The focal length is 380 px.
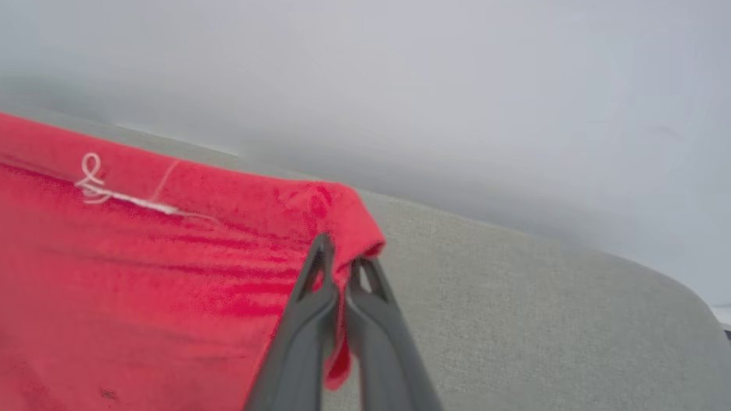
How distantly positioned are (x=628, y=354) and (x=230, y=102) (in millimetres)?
529

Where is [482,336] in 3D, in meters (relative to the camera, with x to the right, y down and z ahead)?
(0.105, 0.117, 0.342)

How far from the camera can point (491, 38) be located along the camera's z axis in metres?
0.38

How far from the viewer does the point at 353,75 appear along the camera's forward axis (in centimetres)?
43.9

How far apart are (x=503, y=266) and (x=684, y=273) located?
416mm

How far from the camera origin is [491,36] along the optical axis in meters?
0.38

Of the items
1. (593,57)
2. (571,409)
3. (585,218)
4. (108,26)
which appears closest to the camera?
(571,409)

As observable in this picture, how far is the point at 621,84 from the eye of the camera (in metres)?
0.39

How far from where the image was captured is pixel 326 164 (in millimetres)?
569

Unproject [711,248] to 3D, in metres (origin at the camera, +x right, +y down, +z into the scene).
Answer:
(0.487, 0.060, 0.551)

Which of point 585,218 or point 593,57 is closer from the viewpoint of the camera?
point 593,57

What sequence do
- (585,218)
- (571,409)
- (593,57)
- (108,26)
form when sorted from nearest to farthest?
(571,409) → (593,57) → (108,26) → (585,218)

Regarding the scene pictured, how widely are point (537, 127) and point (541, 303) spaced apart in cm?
20.1

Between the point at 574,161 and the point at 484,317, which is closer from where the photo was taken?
the point at 484,317

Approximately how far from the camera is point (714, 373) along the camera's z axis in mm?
365

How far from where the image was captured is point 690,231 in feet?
1.75

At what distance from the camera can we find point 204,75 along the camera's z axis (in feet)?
1.57

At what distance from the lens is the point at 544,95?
41.6cm

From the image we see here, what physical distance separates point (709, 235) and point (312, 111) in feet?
1.83

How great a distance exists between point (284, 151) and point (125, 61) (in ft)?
0.79

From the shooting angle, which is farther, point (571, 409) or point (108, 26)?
point (108, 26)

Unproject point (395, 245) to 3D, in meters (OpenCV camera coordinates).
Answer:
(0.030, 0.041, 0.386)

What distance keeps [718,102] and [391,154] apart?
341mm
